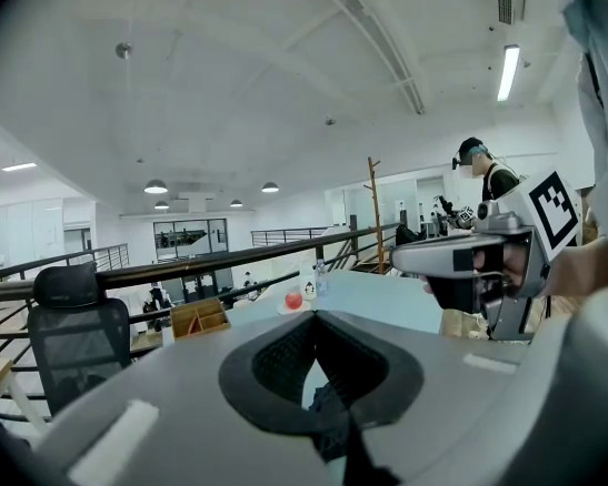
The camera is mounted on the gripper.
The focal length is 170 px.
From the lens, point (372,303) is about 2.3 feet away.
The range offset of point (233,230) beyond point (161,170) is 7.1 feet.
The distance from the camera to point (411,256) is 0.4 feet.
